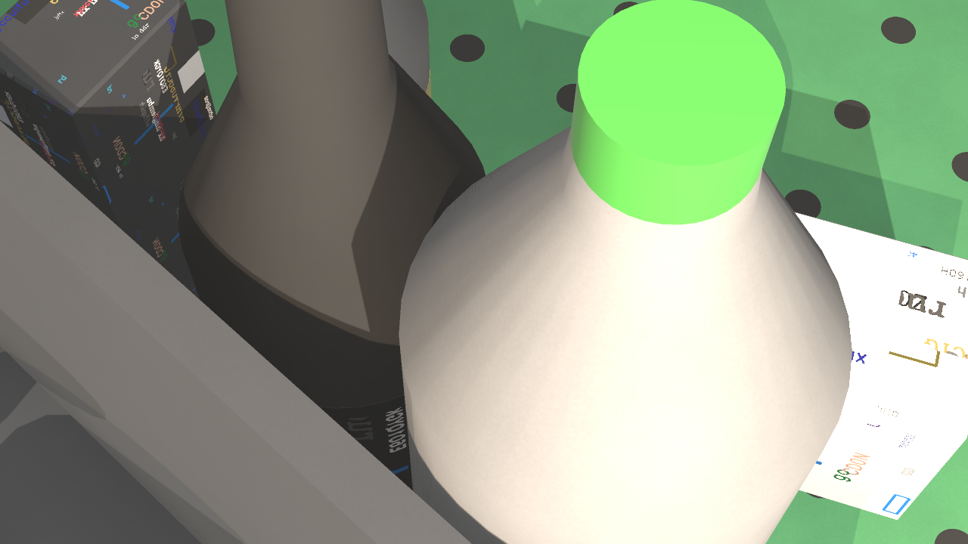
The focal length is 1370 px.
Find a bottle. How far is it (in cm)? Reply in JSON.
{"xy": [628, 310], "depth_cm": 21.7}
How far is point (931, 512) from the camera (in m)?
0.492
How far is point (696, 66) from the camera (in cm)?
19.8
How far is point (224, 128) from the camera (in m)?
0.296
